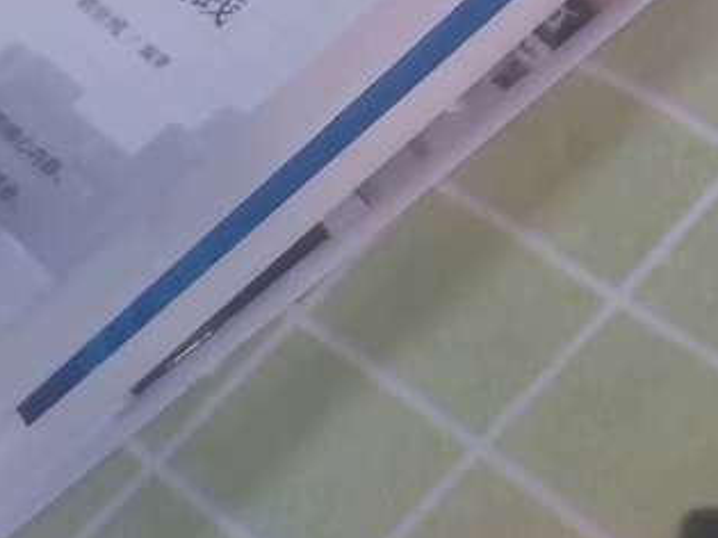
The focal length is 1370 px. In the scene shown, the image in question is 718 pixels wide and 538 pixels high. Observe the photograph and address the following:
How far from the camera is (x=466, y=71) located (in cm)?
28.1

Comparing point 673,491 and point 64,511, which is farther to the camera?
point 64,511

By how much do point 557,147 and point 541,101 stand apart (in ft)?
0.041

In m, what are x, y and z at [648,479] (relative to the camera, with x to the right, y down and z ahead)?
(0.051, 0.037, 0.239)

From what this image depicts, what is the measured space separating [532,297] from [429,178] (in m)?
0.036

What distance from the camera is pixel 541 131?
284 millimetres

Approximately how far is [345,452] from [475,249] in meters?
0.049

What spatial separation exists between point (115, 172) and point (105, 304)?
0.024m

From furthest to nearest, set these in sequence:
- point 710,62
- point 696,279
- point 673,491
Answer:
point 710,62 > point 696,279 > point 673,491

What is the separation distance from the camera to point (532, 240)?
27.0 cm

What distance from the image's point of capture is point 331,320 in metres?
0.271

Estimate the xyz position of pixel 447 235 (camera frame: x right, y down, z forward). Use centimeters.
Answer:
(1.8, -0.7, 27.5)

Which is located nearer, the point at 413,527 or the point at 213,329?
the point at 413,527

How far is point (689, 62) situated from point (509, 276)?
61mm

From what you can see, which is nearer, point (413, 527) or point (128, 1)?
point (413, 527)

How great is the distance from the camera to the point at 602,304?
259 mm

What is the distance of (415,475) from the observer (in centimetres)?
25.0

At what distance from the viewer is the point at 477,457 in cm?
24.9

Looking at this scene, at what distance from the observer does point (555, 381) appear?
0.830 feet

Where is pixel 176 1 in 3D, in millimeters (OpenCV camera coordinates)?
(-35, -52, 272)

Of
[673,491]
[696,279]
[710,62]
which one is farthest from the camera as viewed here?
[710,62]

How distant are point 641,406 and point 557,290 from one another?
1.17 inches

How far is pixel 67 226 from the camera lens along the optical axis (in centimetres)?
25.1
